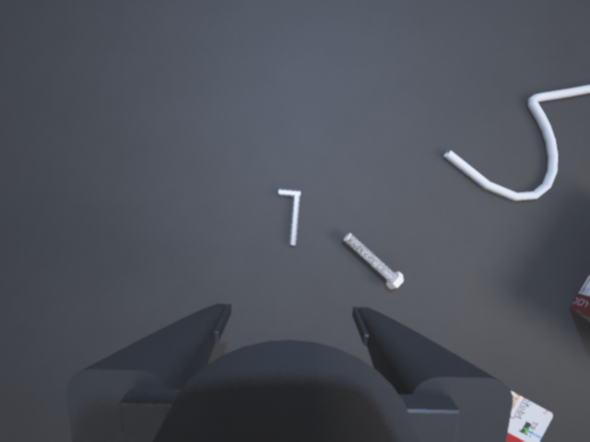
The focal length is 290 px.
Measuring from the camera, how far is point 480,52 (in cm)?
23.4

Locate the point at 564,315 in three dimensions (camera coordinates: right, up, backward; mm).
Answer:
(226, -79, -245)

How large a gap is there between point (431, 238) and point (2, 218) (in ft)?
1.06

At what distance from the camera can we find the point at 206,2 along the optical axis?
8.60 inches

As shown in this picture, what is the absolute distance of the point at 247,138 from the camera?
22.3 cm

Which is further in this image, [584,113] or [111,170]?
[584,113]

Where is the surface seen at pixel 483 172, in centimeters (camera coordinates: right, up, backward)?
(15.2, 3.9, -23.7)

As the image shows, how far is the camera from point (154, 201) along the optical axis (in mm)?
220

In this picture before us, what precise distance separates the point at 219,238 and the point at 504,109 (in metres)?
0.25

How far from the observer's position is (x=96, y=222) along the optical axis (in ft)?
0.71

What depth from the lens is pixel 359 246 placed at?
0.730ft

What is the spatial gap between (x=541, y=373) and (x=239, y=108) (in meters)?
0.33

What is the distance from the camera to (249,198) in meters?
0.22

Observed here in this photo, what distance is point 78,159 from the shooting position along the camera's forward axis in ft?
0.70

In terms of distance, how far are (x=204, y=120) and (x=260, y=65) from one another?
59mm

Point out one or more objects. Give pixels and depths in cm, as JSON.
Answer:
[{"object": "bolt", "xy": [375, 262], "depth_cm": 22.3}, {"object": "hex key", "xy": [294, 212], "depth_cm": 22.3}]
